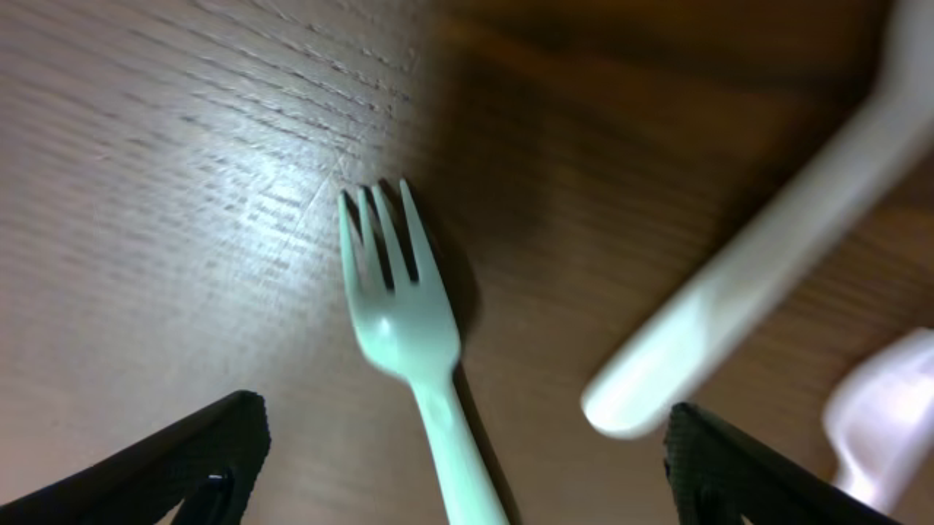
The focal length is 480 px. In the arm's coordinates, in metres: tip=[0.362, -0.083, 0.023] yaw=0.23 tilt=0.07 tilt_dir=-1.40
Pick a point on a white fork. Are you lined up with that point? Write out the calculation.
White fork: at (400, 315)
Where the gripper would land: (463, 347)
Gap right in the image ≈ -0.014 m
Gap up in the image ≈ 0.009 m
Image right, in the arm's axes = (cos(yaw), sin(yaw)) = (cos(0.23), sin(0.23)) = (0.974, 0.228)
Image up, in the arm's axes = (-sin(yaw), cos(yaw)) = (-0.228, 0.974)
Move = gap right · image right + gap up · image up = -0.014 · (0.974, 0.228) + 0.009 · (-0.228, 0.974) = (-0.016, 0.006) m
Target = tip + move = (0.362, -0.083) + (-0.016, 0.006) = (0.346, -0.077) m
Distance to move = √((-0.016)² + 0.006²) = 0.017 m
Lined up (within 0.02 m)? 0.017 < 0.02, so yes
